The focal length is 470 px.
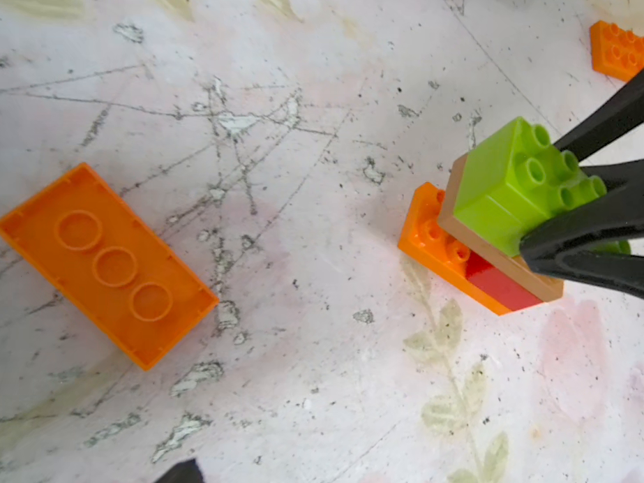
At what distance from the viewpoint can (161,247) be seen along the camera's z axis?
186 mm

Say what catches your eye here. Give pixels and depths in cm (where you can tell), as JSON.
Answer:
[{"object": "lime green brick", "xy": [502, 196], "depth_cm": 14.9}, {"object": "upturned orange brick", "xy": [102, 264], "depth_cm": 18.1}, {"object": "brown brick", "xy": [543, 287]}, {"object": "red brick", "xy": [499, 285], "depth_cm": 19.2}, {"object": "orange base brick", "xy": [428, 230], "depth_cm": 19.1}]

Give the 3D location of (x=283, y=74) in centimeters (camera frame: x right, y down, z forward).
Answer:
(-1.6, -7.2, 22.2)

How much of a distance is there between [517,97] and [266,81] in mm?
145

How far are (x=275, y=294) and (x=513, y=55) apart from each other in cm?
19.2

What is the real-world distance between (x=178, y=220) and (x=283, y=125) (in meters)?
0.058

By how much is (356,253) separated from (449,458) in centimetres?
10.1

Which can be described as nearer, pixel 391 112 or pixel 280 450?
pixel 280 450

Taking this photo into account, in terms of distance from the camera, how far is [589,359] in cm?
25.0

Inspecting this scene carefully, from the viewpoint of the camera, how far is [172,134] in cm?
20.5

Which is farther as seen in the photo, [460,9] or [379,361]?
[460,9]

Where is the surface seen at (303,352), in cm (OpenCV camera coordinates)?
(-0.6, 4.4, 20.7)

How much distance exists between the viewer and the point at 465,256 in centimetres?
19.3

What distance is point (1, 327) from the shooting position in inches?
7.21

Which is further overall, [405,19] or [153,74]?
[405,19]

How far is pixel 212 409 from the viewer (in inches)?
7.70

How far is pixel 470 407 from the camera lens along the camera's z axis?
22.5cm

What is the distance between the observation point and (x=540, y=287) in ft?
0.598
